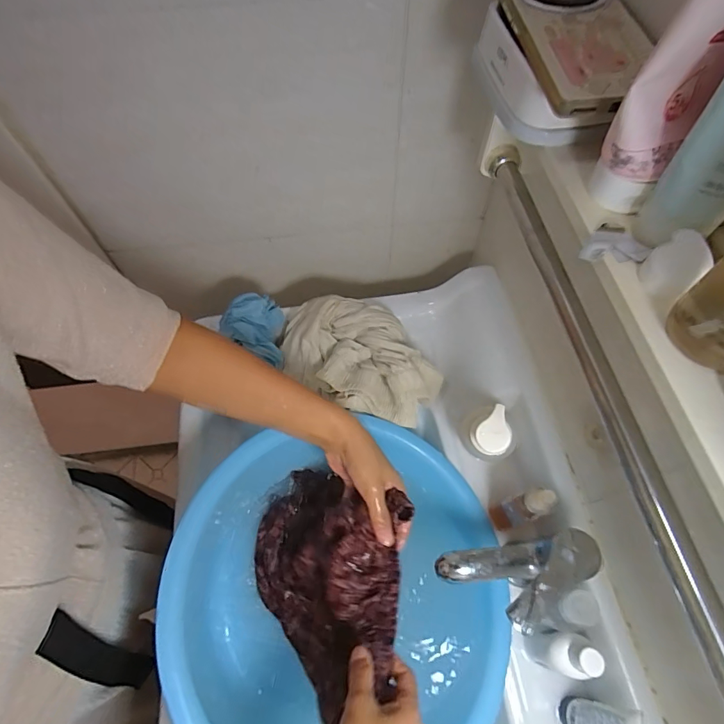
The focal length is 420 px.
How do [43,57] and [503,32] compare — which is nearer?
[503,32]

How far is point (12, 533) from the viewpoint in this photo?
236 millimetres

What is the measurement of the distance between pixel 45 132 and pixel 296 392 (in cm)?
43.1

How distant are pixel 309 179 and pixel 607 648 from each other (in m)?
0.647

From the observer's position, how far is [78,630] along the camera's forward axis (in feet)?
1.175

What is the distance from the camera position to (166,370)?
39.0cm

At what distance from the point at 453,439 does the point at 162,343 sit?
1.346 ft

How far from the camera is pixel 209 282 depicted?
2.411 feet

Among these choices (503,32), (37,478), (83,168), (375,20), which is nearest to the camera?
(37,478)

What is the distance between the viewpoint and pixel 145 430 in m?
1.343

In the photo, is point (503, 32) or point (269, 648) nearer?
point (503, 32)

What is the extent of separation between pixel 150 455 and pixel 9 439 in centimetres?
125.1

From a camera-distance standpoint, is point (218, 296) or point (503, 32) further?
point (218, 296)

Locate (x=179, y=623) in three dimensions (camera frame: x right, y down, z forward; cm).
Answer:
(-17.3, 24.7, 39.9)

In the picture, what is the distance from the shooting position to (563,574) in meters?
0.370

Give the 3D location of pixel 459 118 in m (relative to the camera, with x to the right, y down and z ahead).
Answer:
(0.119, -0.299, 0.520)

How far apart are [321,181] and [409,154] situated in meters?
0.128

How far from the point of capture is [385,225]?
2.201 ft

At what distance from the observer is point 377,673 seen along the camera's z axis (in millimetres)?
381

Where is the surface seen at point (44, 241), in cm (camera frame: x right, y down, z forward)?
(-20.2, -7.7, 26.8)

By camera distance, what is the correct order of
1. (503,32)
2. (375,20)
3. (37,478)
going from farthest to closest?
1. (375,20)
2. (503,32)
3. (37,478)

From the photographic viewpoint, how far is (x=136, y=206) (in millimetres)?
604

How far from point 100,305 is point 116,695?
0.434 meters
